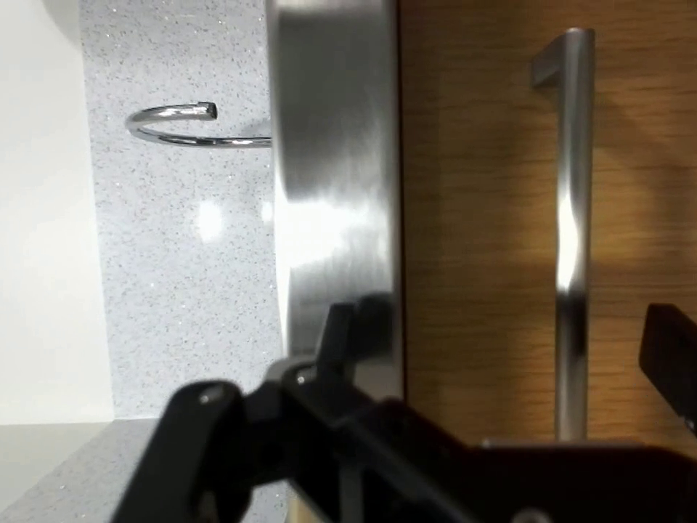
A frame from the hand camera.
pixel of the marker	Not visible.
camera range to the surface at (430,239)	19 centimetres.
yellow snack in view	False.
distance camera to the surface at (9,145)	94 centimetres.
